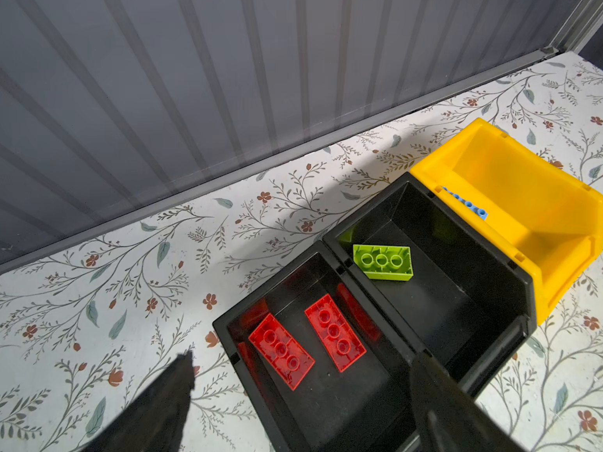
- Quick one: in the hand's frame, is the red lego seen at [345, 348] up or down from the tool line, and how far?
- For the arm to point straight at the red lego seen at [345, 348], its up/down shift in the gripper's own frame is 13.9 centimeters down.
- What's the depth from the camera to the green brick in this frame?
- I'd say 29.9 centimeters.
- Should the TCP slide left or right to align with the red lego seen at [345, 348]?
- Should be right.
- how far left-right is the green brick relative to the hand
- 9.7 centimeters to the right to line up with the green brick.
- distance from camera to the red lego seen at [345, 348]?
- That's 26.2 centimeters.
